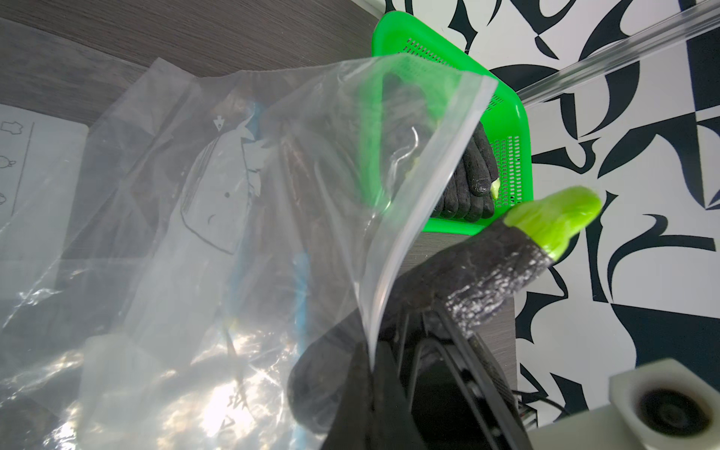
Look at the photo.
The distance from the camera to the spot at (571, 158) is 0.577 m.
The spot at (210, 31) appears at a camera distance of 0.286 m.
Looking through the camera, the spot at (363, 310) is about 0.094 m away.
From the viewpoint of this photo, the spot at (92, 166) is 0.221 m away.
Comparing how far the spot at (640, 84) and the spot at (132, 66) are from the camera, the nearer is the spot at (132, 66).
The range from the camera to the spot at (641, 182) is 0.483 m.
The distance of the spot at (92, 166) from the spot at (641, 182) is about 0.815 m.
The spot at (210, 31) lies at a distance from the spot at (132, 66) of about 0.089 m.
